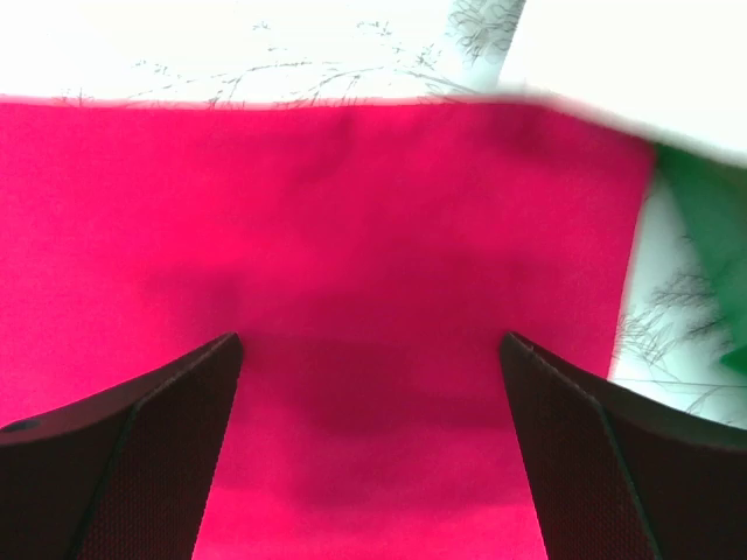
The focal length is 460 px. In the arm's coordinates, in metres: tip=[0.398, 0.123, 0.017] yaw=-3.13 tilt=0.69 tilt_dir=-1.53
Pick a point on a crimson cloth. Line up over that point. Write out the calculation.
Crimson cloth: at (369, 244)
Spot straight below the gripper: (369, 343)
Offset right in the image ≈ -0.001 m
Offset up in the image ≈ 0.032 m
Image right, in the arm's axes = (cos(yaw), sin(yaw)) = (cos(-3.13), sin(-3.13)) = (-1.000, -0.012)
Image up, in the arm's axes = (-sin(yaw), cos(yaw)) = (0.012, -1.000)
Move = offset right × image right + offset up × image up = -0.001 × (-1.000, -0.012) + 0.032 × (0.012, -1.000) = (0.001, -0.032) m
New position = tip + move = (0.398, 0.123) + (0.001, -0.032) = (0.399, 0.091) m
Length of the move = √(0.001² + (-0.032)²) = 0.032 m
Lined up already (within 0.02 m)? 0.032 ≥ 0.02, so no
